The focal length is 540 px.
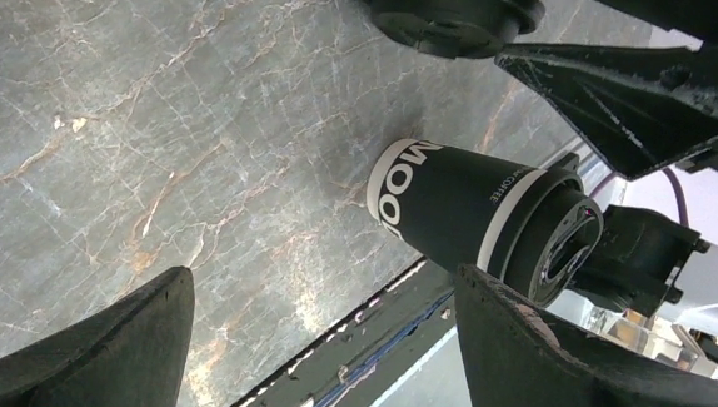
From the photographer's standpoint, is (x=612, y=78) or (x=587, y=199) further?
(x=587, y=199)

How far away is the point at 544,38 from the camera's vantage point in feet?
1.497

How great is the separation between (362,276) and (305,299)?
5.4 cm

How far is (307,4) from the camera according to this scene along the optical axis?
0.265 metres

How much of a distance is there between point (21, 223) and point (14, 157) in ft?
0.090

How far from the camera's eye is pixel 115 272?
0.241 m

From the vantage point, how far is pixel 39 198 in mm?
204

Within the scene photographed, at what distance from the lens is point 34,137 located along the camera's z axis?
0.195 meters

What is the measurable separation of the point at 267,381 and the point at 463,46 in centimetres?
24.4

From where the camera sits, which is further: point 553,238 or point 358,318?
point 358,318

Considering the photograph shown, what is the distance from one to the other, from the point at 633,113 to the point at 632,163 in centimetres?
2.5

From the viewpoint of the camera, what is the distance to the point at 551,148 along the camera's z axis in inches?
21.72

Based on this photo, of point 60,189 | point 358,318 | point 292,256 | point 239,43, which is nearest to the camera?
point 60,189

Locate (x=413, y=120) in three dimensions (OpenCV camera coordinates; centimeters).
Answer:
(3.6, -5.5, 36.6)

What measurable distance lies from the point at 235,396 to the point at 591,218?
238mm

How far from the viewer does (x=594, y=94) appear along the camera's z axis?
228mm

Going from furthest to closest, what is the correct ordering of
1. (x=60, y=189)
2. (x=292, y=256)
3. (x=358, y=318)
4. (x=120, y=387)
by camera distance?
(x=358, y=318) > (x=292, y=256) > (x=60, y=189) > (x=120, y=387)

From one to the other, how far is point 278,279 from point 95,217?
0.413ft

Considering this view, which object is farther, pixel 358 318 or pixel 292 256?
pixel 358 318

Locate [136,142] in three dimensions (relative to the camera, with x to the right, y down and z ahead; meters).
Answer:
(-0.095, -0.026, 0.226)

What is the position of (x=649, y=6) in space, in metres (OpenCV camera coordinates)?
(0.129, -0.087, 0.247)

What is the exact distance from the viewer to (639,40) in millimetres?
623

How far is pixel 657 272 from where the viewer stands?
44.7 cm
